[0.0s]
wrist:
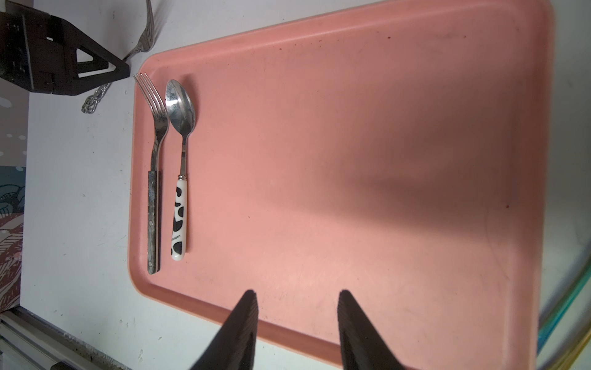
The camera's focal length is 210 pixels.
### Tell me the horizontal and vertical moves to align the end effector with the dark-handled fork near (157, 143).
left 171 millimeters, up 16 millimeters

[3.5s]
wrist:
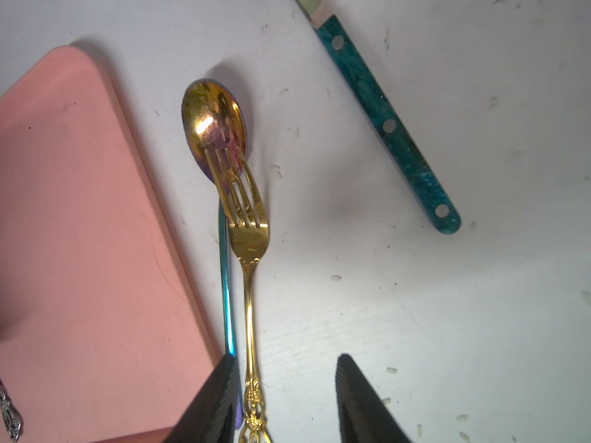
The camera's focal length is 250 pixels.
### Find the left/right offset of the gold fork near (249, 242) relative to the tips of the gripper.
left 24 millimeters

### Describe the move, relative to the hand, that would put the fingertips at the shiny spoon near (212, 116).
left 41 millimeters, up 75 millimeters, forward 84 millimeters

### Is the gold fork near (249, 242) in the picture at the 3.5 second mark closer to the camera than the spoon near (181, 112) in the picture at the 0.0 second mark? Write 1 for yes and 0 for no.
1

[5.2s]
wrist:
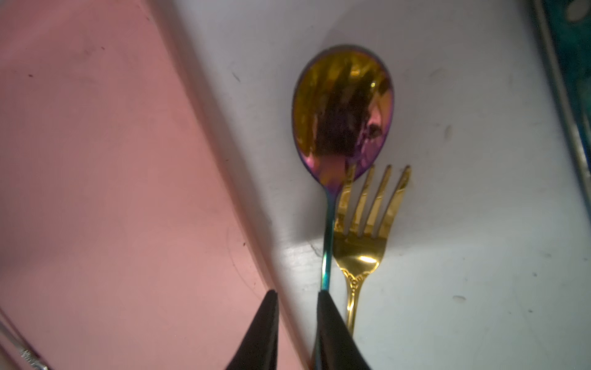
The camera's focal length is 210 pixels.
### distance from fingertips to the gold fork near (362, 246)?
~41 millimeters

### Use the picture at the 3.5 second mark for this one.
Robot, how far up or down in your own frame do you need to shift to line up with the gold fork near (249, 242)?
up 8 millimeters

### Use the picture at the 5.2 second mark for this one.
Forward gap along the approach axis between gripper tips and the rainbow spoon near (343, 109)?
~18 millimeters

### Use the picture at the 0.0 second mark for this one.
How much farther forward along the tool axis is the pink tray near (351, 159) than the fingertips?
~104 millimeters

